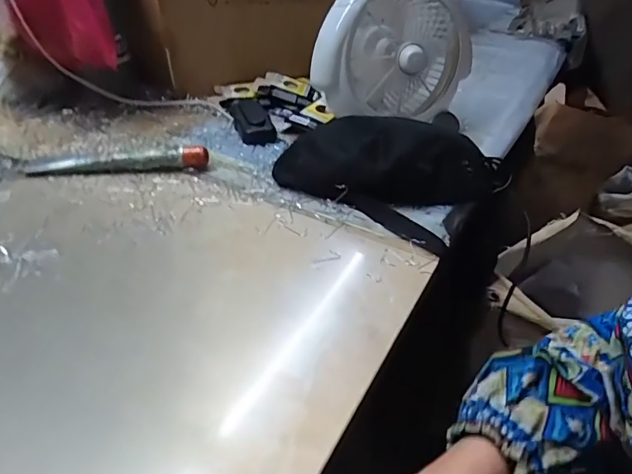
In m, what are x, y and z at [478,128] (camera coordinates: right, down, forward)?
(0.276, -0.184, 0.784)

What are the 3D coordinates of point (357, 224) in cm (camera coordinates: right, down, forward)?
(5.1, -1.5, 56.4)

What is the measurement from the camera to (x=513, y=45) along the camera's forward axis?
1.17 meters

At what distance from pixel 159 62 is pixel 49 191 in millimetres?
302

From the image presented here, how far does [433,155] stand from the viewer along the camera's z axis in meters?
0.55

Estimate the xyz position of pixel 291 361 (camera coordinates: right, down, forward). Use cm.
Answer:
(-1.9, 10.6, 41.5)

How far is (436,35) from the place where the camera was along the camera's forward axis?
72.7 cm

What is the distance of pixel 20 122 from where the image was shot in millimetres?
747

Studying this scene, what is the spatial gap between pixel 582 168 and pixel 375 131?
580 mm

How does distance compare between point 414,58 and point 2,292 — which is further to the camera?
point 414,58

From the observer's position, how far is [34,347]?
0.43m

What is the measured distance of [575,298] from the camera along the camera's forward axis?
81.6 centimetres

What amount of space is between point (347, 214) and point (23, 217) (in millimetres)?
349

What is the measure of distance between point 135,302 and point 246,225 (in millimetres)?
147

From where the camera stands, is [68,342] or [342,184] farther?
[342,184]

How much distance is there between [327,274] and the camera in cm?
50.1

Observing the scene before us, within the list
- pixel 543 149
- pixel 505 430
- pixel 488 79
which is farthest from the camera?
pixel 488 79

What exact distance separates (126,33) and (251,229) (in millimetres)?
425

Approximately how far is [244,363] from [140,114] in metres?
0.50

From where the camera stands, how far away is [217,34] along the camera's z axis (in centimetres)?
94.3

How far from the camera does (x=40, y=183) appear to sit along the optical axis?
0.62 metres

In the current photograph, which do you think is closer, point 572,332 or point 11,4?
point 572,332

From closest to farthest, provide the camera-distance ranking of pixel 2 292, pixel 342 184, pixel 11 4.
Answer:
pixel 2 292, pixel 342 184, pixel 11 4
